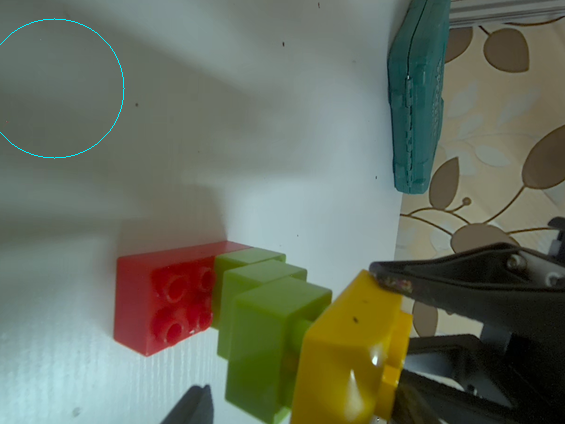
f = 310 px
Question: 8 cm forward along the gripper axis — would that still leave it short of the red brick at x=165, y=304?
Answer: No

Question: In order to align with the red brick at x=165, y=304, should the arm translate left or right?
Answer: left

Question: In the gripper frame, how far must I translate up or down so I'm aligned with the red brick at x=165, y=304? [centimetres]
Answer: up by 0.8

